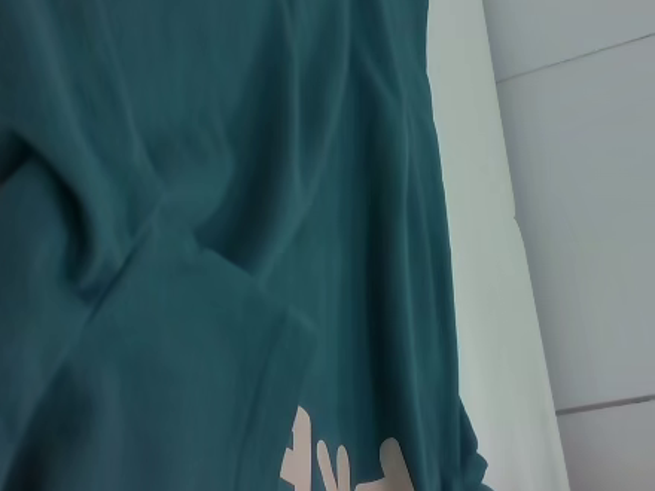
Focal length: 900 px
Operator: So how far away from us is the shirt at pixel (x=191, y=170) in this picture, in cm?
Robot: 31 cm
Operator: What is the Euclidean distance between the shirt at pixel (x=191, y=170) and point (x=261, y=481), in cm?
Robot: 11 cm
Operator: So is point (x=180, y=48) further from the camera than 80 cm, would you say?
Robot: No
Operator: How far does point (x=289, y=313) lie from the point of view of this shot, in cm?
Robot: 30 cm
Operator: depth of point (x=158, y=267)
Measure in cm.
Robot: 25 cm
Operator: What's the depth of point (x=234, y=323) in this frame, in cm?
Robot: 28 cm
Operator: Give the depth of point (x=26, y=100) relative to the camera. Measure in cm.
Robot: 23 cm
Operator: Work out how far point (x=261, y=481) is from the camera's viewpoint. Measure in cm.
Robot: 30 cm
